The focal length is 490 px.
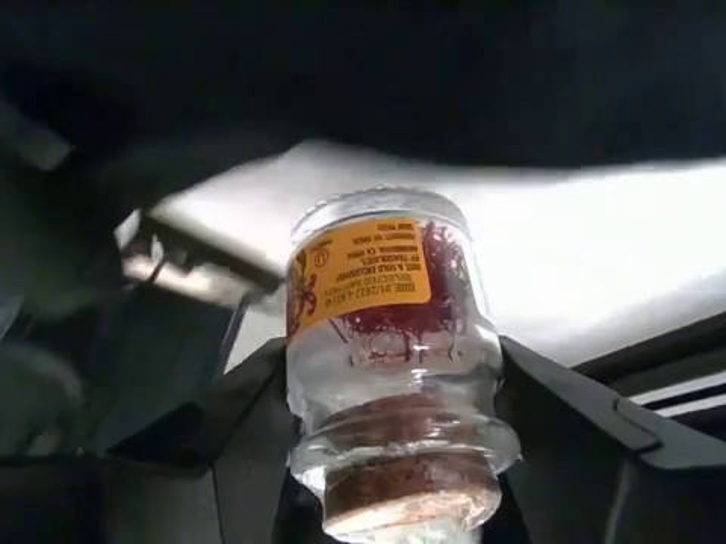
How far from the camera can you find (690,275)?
13.6 centimetres

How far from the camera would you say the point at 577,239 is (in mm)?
132

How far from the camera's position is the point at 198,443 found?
61 millimetres

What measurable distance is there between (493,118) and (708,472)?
0.076 meters

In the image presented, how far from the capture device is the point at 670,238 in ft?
0.413

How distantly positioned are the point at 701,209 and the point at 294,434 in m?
0.105

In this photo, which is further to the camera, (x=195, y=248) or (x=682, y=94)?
(x=195, y=248)

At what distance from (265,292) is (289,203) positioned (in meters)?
0.052

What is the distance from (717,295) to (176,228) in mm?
162

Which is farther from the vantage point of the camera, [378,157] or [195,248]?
[195,248]

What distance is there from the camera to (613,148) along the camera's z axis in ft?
0.349

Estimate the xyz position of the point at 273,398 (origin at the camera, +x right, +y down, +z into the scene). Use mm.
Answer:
(-15, 22, 84)

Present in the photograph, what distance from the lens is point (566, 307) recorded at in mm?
158

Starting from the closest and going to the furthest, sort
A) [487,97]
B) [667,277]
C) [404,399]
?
[404,399] → [487,97] → [667,277]

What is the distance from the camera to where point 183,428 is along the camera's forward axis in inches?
2.56

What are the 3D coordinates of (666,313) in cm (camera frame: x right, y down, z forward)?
(9.1, 1.3, 15.1)

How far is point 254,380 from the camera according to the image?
8.2cm

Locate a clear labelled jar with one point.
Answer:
(383, 327)
